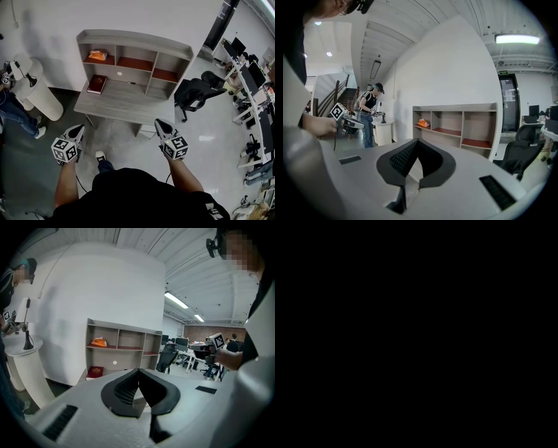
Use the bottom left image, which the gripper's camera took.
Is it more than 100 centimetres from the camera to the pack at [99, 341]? No.
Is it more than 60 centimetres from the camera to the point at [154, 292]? Yes.
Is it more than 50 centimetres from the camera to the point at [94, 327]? Yes.
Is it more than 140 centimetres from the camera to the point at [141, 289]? No.
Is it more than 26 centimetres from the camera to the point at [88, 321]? Yes.
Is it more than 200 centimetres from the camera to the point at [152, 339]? No.
